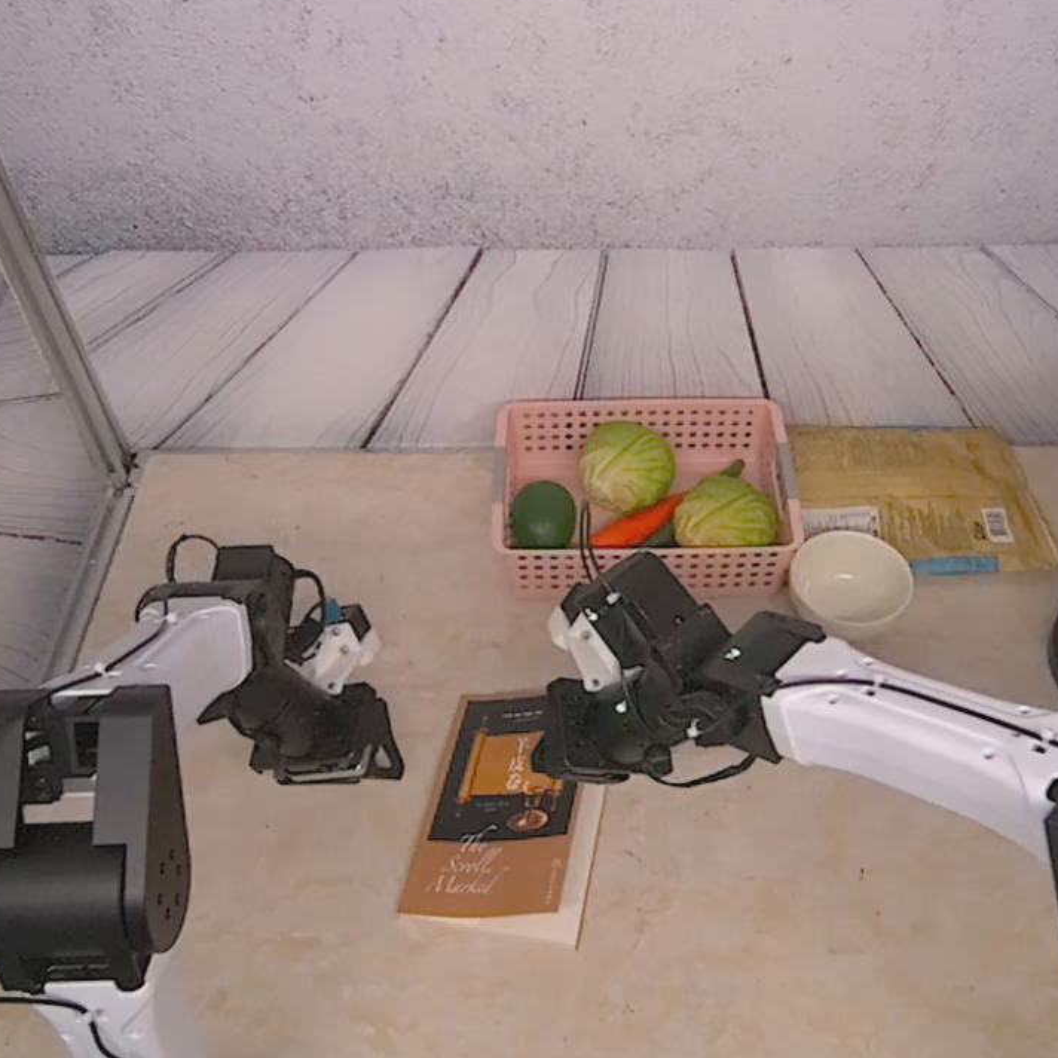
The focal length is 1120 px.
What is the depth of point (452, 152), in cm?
100.5
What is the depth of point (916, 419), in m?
1.241
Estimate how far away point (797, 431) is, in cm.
123.1
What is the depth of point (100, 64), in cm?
94.2
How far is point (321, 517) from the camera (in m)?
1.193
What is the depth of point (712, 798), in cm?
96.9
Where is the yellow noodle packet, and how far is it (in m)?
(960, 500), 1.163 m
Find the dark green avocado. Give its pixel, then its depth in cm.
(541, 514), 112.6 cm
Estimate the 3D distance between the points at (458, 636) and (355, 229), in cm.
40.0
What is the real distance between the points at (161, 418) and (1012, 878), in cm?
97.0
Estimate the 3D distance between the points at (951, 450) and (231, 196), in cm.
78.2
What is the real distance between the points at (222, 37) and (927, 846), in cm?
89.3
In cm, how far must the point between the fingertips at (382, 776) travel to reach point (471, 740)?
8.5
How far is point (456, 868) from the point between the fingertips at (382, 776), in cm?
10.4
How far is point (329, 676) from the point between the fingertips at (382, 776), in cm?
11.5
